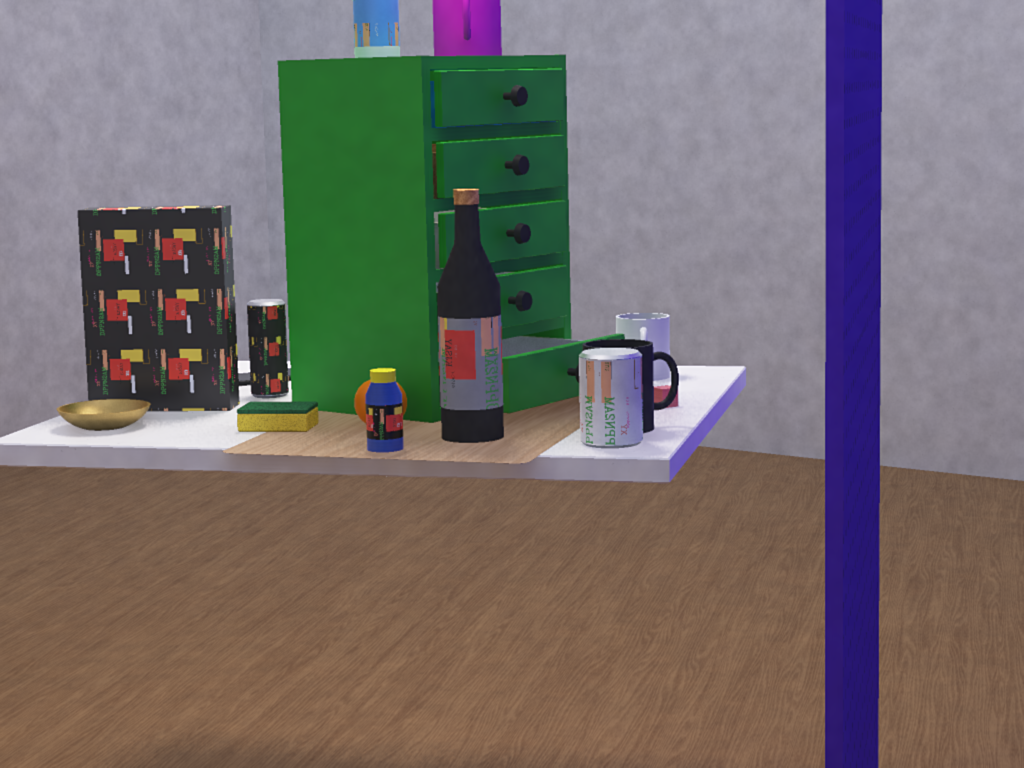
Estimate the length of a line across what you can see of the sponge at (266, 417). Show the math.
Actual span ≈ 10.0 cm
Edge pixels: (237, 417), (317, 417)
Apparent span = 317 - 237 = 80 px
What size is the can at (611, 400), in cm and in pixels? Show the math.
Actual span ≈ 11.7 cm
Edge pixels: (610, 348), (612, 448)
Apparent span = sqrt((612 - 610)^2 + (448 - 348)^2) = 100 px
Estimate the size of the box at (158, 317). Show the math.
Actual span ≈ 27.3 cm
Edge pixels: (154, 206), (163, 410)
Apparent span = sqrt((163 - 154)^2 + (410 - 206)^2) = 204 px
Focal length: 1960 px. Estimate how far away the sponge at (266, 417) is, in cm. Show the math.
Distance = focal length * actual span / apparent span = 1960 * 10.0 / 80 = 245.0 cm
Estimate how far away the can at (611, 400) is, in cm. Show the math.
Distance = focal length * actual span / apparent span = 1960 * 11.7 / 100 = 229.3 cm
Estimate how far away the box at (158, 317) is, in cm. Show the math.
Distance = focal length * actual span / apparent span = 1960 * 27.3 / 204 = 262.3 cm
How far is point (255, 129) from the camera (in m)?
6.593
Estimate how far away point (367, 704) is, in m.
3.431
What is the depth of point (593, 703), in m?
3.406
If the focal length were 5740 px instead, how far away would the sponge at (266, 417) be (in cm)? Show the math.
Distance = focal length * actual span / apparent span = 5740 * 10.0 / 80 = 717.5 cm
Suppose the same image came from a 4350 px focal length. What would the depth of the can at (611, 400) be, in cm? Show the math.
Distance = focal length * actual span / apparent span = 4350 * 11.7 / 100 = 508.9 cm
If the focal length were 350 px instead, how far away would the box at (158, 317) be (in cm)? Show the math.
Distance = focal length * actual span / apparent span = 350 * 27.3 / 204 = 46.8 cm
